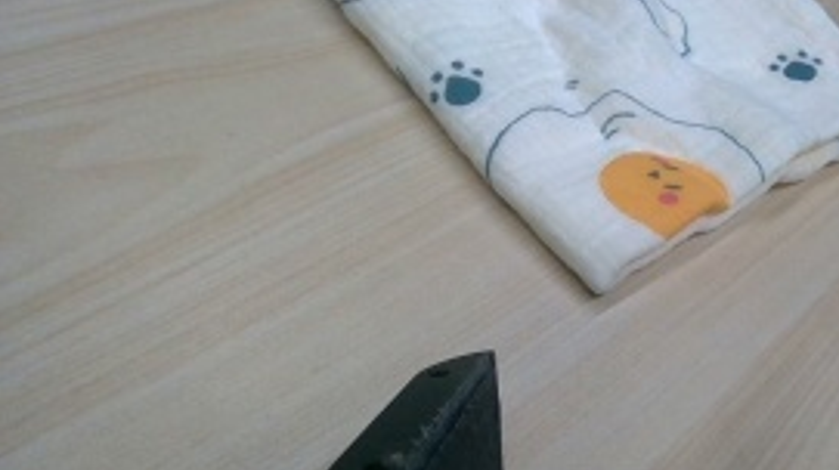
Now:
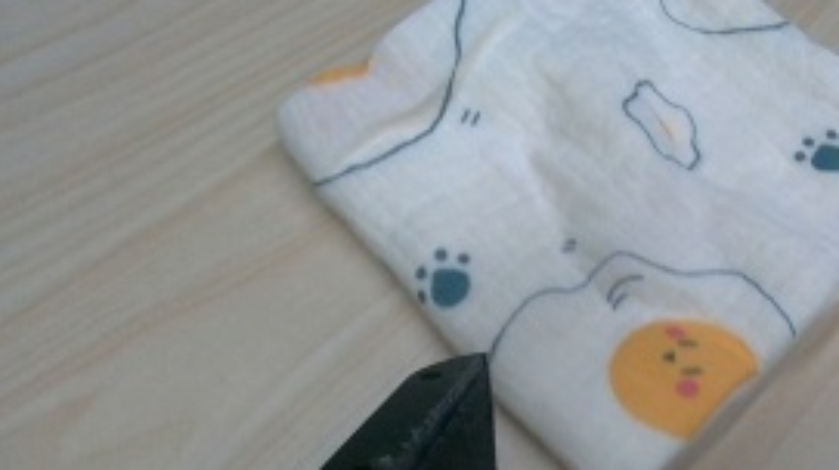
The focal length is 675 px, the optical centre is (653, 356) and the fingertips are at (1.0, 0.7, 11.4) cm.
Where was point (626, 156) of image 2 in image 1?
[630, 23]
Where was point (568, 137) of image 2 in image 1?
[578, 8]
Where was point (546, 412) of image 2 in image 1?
[539, 194]
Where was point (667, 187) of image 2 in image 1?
[662, 54]
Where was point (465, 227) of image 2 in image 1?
[481, 51]
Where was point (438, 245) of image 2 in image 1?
[455, 58]
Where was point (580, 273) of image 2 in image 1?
[580, 105]
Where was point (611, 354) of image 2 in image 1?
[602, 165]
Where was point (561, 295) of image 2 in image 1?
[563, 115]
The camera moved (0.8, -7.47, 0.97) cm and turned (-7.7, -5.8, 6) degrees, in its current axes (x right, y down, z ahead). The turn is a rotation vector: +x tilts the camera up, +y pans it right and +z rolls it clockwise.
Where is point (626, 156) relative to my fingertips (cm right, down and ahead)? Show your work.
Same point in image 1: (630, 23)
Lens distortion: small
Corrected for the turn = (630, 23) rotated by (7.7, 5.8, -6) degrees = (657, -97)
Disparity in y = -97 − 156 = -253 px
Pixels from centre = -97 − 356 = -453 px
Depth = (focal length × move down − pixels from centre × move ahead) / disparity = (675 × (-7.47) − (-453) × 0.97) / (-253) = (-5042.25 − (-439.41)) / (-253) = -4602.84 / (-253) = 18.2 cm
Right of the camera = (x − centre x) × depth / focal length = (626 − 653) × 18.2 / 675 = -0.7 cm
Down from the camera = (y − centre y) × depth / focal length = (156 − 356) × 18.2 / 675 = -5.4 cm
From the fingertips = (right, down, depth) − fingertips = (-0.7, -5.4, 18.2) − (1.0, 0.7, 11.4) = (-1.7, -6.1, 6.8) cm
Would closing now pinch that exact spot? no
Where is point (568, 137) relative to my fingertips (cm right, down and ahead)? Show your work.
Same point in image 1: (578, 8)
Lens distortion: small
Corrected for the turn = (578, 8) rotated by (7.7, 5.8, -6) degrees = (600, -105)
Disparity in y = -105 − 137 = -242 px
Pixels from centre = -105 − 356 = -461 px
Depth = (focal length × move down − pixels from centre × move ahead) / disparity = (675 × (-7.47) − (-461) × 0.97) / (-242) = (-5042.25 − (-447.17)) / (-242) = -4595.08 / (-242) = 19.0 cm
Right of the camera = (x − centre x) × depth / focal length = (568 − 653) × 19.0 / 675 = -2.4 cm
Down from the camera = (y − centre y) × depth / focal length = (137 − 356) × 19.0 / 675 = -6.2 cm
From the fingertips = (right, down, depth) − fingertips = (-2.4, -6.2, 19.0) − (1.0, 0.7, 11.4) = (-3.4, -6.9, 7.6) cm
Would closing now pinch that exact spot? no
